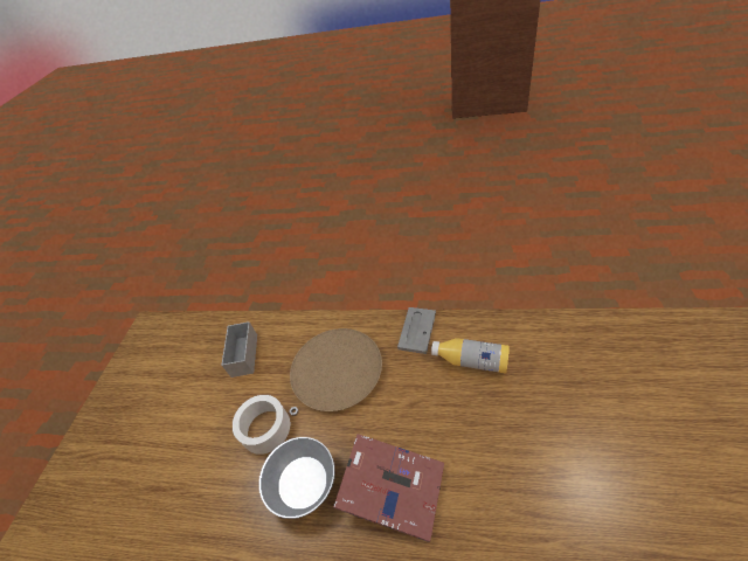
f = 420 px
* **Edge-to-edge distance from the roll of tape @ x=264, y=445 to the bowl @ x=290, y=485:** 25 mm
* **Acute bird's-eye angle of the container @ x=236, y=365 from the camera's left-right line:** 83°
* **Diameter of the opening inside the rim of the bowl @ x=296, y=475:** 131 mm
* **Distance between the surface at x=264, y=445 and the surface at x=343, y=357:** 245 mm
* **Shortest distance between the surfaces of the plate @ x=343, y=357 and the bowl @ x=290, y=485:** 72 mm
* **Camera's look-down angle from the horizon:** 47°
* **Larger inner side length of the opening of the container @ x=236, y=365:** 104 mm
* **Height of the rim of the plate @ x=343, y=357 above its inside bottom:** 12 mm
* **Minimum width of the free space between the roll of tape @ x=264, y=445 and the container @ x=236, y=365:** 92 mm
